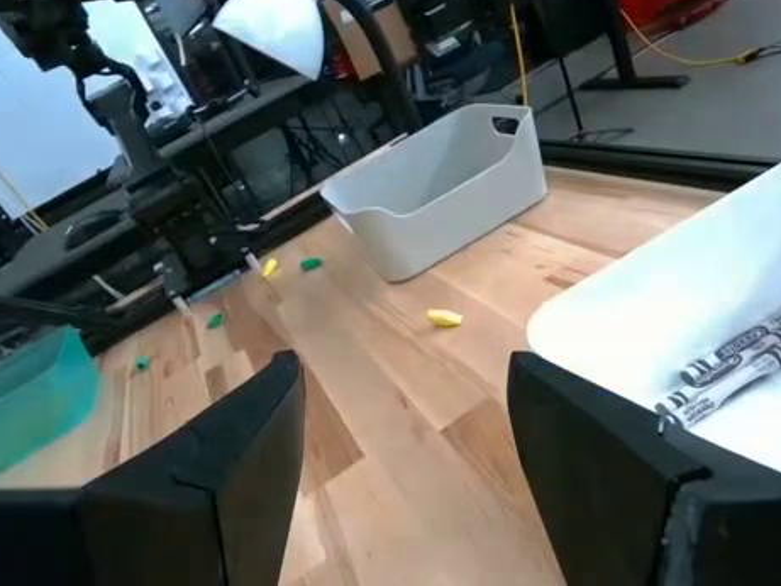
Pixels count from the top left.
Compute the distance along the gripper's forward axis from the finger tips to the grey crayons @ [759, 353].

133 millimetres.

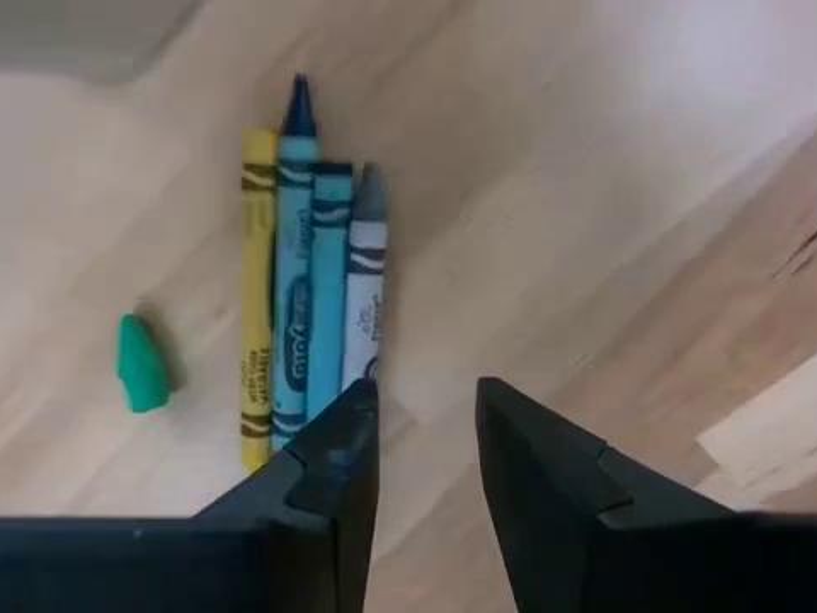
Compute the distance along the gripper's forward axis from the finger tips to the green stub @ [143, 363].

24 millimetres.

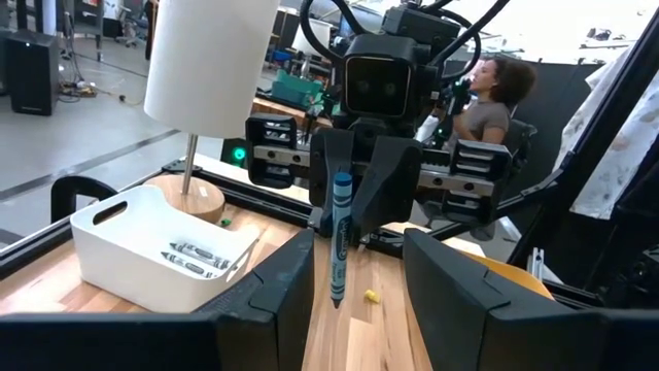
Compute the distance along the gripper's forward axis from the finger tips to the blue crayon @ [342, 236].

54 millimetres.

